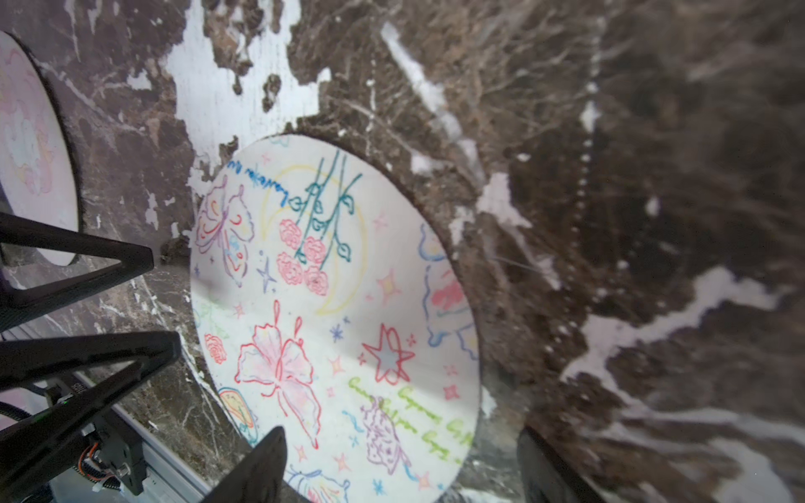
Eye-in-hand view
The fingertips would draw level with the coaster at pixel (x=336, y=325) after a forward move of 1.5 inches.
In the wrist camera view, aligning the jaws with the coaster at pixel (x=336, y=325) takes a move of 1.3 inches to the left and 0.1 inches up.
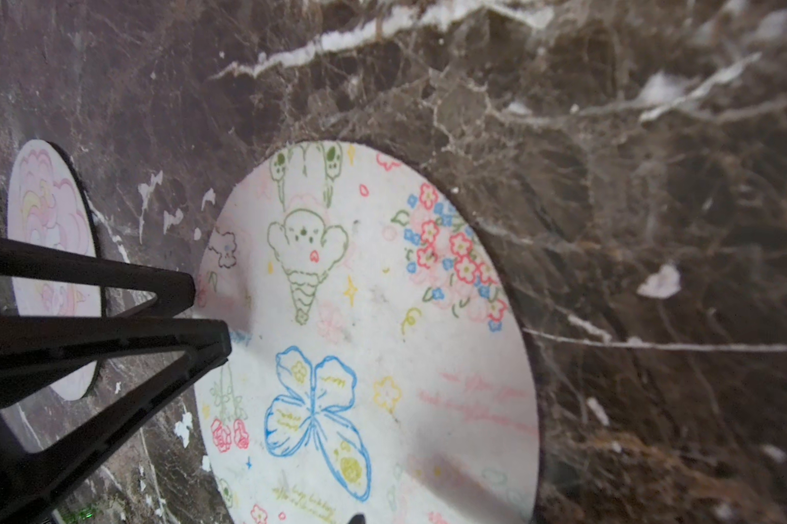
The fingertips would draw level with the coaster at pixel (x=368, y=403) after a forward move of 1.2 inches.
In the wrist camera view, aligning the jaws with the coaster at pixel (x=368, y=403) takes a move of 1.3 inches to the left and 0.2 inches up.
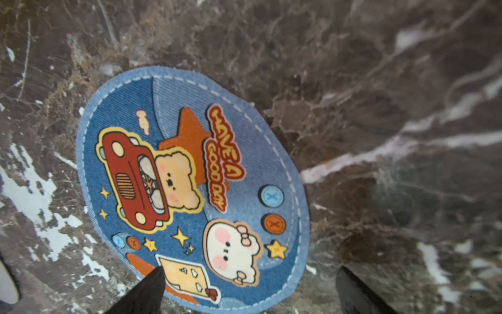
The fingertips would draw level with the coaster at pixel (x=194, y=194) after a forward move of 1.3 inches.
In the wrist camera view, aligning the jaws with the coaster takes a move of 1.6 inches to the left and 0.6 inches up.
